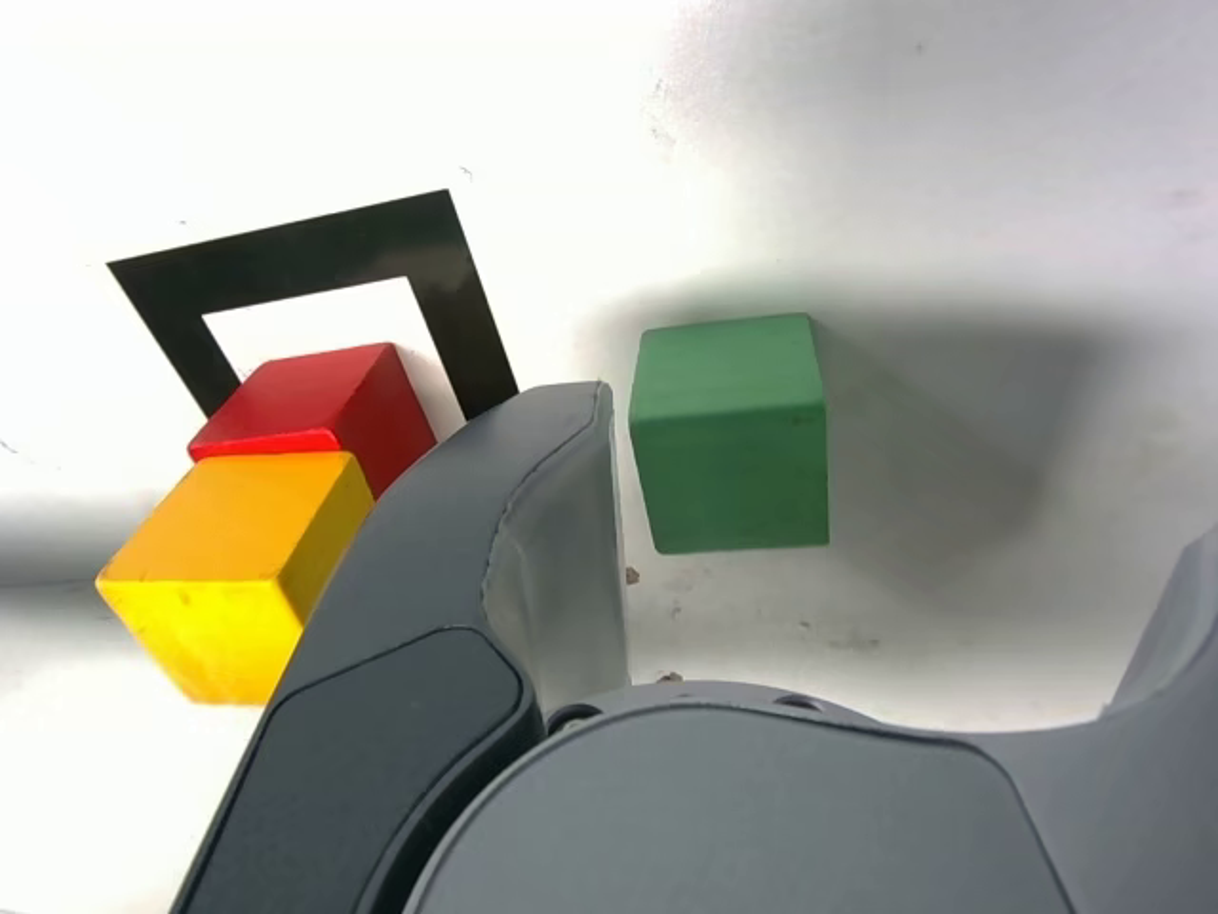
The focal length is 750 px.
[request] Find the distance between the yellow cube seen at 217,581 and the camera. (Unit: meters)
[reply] ~0.137m
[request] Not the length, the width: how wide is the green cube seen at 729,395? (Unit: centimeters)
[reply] ~3.9cm
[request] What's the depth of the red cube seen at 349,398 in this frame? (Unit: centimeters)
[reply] ~17.3cm
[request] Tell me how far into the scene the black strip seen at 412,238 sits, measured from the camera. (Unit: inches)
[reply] ~6.9in
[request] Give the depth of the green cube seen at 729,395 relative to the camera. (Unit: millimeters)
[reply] ~153mm
